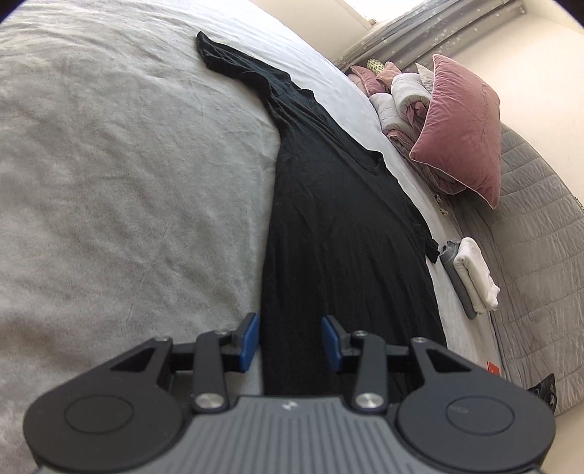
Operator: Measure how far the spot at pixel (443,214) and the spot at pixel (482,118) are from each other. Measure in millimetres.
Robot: ~443 millimetres
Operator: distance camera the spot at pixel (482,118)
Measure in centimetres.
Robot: The depth is 76.0 centimetres.
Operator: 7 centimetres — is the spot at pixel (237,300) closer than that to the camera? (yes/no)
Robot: No
